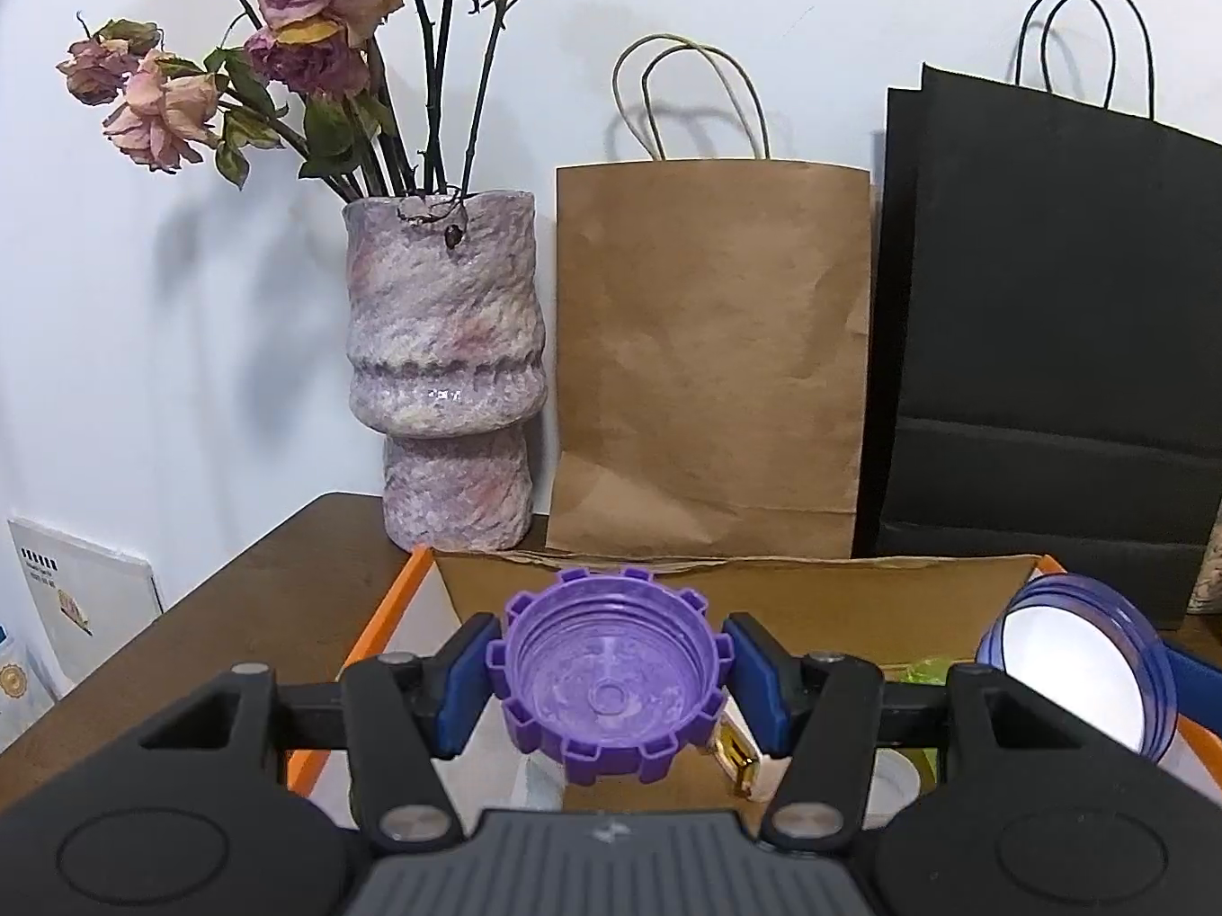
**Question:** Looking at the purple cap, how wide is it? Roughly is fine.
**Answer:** about 5 cm

